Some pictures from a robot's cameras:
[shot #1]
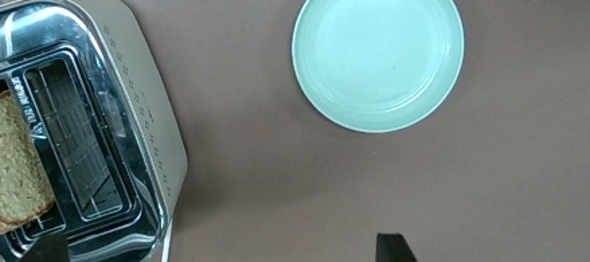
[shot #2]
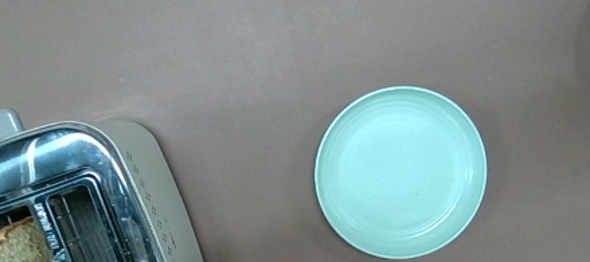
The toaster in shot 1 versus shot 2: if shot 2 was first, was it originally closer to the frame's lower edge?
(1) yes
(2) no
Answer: 1
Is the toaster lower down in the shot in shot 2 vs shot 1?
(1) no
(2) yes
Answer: 2
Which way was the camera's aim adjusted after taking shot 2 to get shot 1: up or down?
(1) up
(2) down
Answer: 2
